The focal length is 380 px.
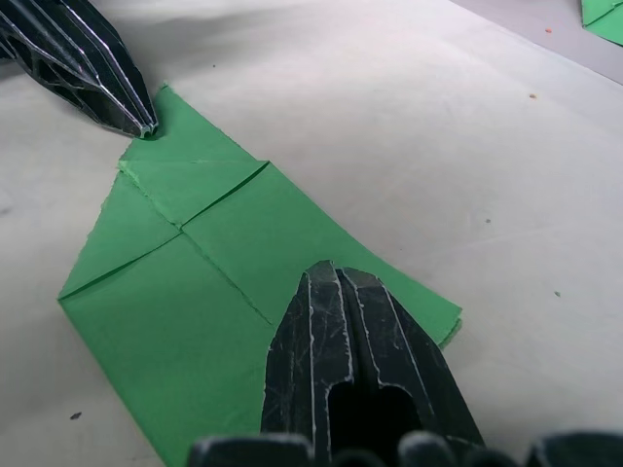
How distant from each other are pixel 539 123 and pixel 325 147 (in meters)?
0.082

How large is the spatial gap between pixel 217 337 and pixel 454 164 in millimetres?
89

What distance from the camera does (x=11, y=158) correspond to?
0.110 m

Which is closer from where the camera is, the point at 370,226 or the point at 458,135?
the point at 370,226

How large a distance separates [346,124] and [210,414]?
0.095 metres

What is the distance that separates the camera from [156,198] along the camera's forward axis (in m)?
0.129

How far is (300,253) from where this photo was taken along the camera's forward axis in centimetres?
12.0

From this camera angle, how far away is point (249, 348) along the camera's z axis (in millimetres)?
95

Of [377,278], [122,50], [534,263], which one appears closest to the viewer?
[377,278]

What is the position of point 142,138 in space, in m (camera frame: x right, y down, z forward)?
(-0.053, -0.029, 0.118)

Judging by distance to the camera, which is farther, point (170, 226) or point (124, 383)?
point (170, 226)

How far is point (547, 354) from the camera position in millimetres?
87

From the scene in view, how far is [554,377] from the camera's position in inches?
3.30

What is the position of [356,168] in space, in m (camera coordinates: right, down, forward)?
(0.014, -0.019, 0.117)

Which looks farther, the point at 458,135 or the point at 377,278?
the point at 458,135

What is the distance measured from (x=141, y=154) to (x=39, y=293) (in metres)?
0.051

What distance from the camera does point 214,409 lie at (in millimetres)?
85

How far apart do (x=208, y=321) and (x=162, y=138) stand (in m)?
0.059

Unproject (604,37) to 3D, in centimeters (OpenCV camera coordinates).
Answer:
(14.6, -9.7, 18.8)

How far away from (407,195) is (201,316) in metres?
0.068

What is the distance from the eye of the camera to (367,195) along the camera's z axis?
0.112 meters

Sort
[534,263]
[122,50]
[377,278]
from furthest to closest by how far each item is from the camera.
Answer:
1. [122,50]
2. [534,263]
3. [377,278]

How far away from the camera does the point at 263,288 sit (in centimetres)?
10.9
